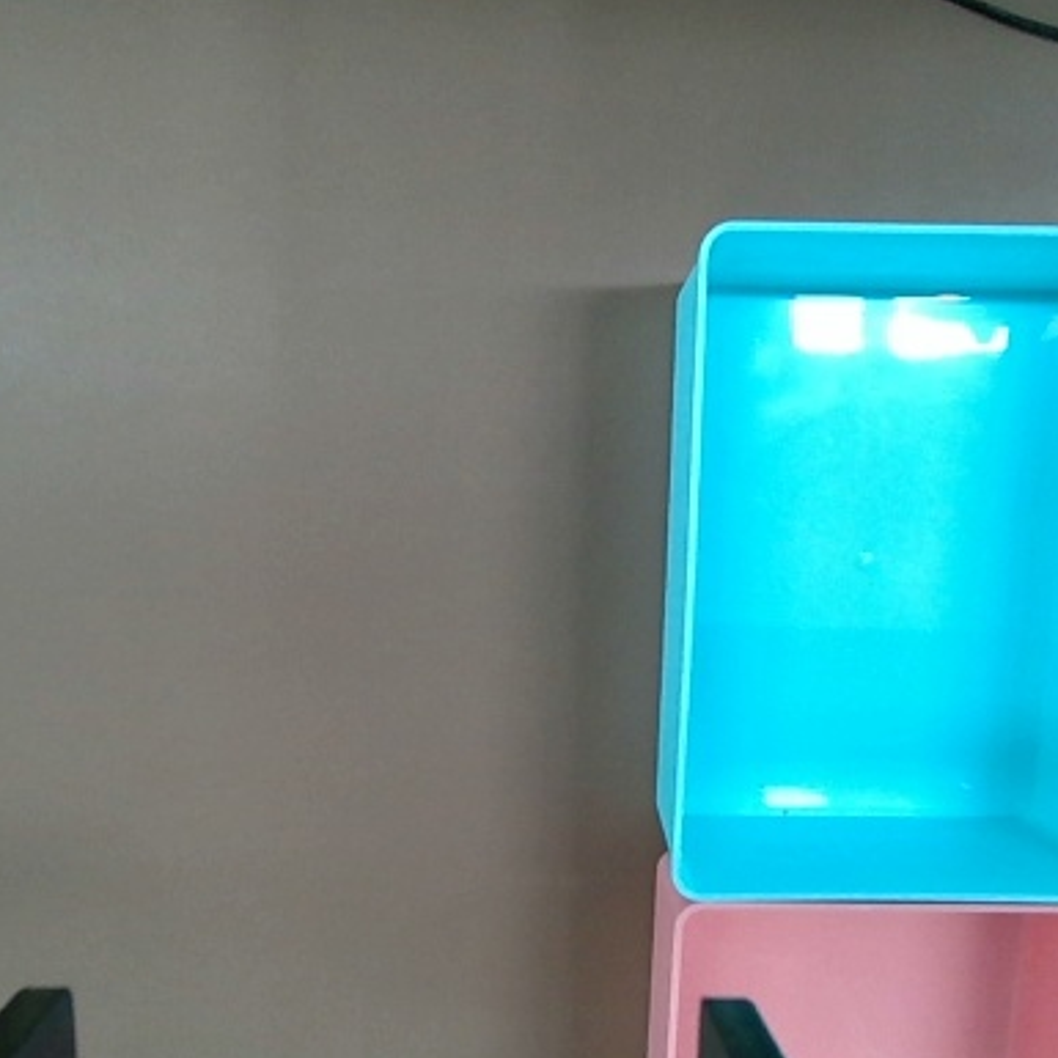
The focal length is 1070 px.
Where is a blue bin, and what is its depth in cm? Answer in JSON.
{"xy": [943, 424], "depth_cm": 58.7}
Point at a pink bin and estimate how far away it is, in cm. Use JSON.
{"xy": [974, 1029], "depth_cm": 63.9}
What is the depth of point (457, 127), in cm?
56.3
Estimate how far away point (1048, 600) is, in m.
0.600
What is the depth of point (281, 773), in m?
0.619
